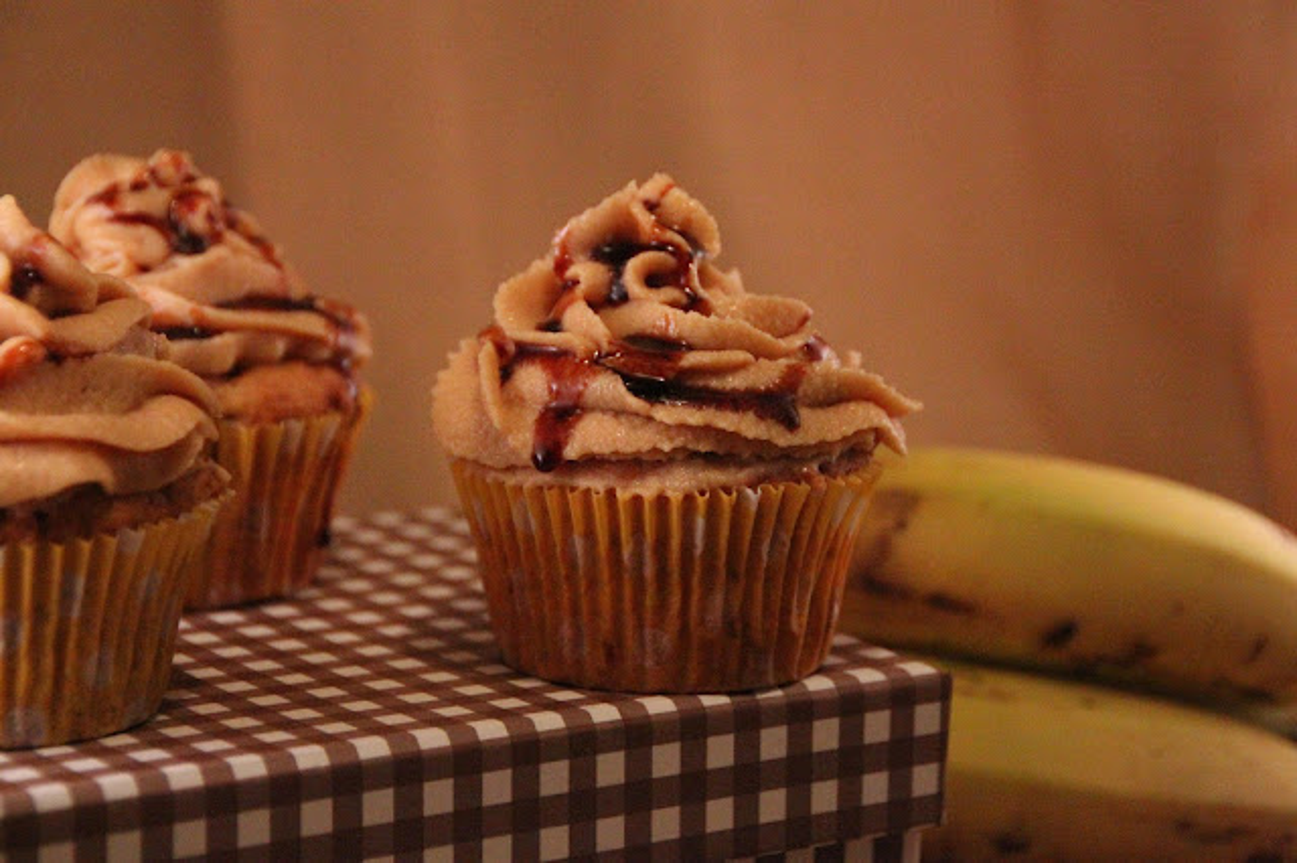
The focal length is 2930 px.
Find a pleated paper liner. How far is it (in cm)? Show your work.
Position in the image: (663, 580)
Opposite edges: (481, 576), (842, 580)
Apparent span = √((842 − 481)² + (580 − 576)²) = 361 px
Physical span ≈ 5.7 cm
Distance from the camera = focal length × physical span / apparent span = 2930 × 5.7 / 361 = 46.3 cm
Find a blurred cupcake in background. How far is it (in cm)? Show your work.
Position in the image: (238, 353)
Opposite edges: (140, 159), (315, 572)
Apparent span = √((315 − 140)² + (572 − 159)²) = 449 px
Physical span ≈ 7.8 cm
Distance from the camera = focal length × physical span / apparent span = 2930 × 7.8 / 449 = 50.9 cm
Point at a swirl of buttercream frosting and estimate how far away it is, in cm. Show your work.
Position in the image: (653, 357)
Opposite edges: (467, 341), (917, 406)
Apparent span = √((917 − 467)² + (406 − 341)²) = 455 px
Physical span ≈ 7.2 cm
Distance from the camera = focal length × physical span / apparent span = 2930 × 7.2 / 455 = 46.4 cm
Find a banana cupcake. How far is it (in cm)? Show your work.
Position in the image: (659, 458)
Opposite edges: (594, 207), (716, 689)
Apparent span = √((716 − 594)² + (689 − 207)²) = 497 px
Physical span ≈ 7.9 cm
Distance from the camera = focal length × physical span / apparent span = 2930 × 7.9 / 497 = 46.6 cm
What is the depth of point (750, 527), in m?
0.460
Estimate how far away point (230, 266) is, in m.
0.505
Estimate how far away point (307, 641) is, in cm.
48.8
